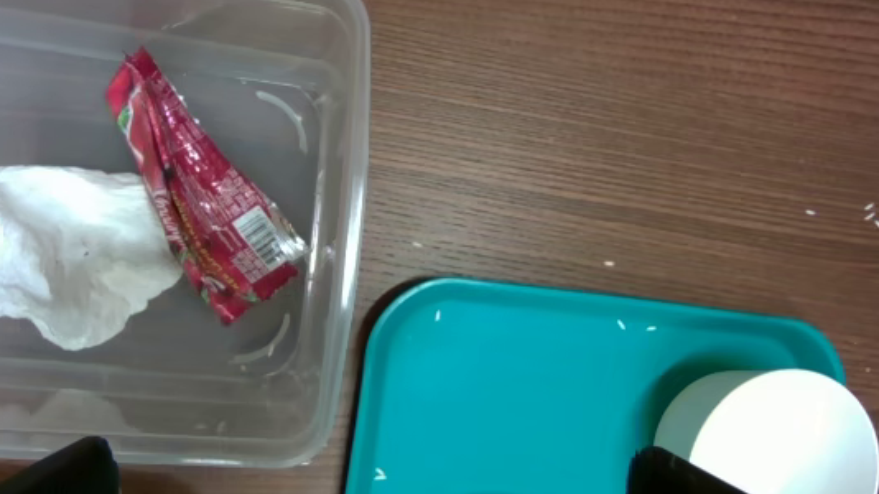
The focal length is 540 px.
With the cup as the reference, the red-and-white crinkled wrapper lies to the left in the picture.
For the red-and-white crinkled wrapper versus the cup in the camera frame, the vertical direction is up.
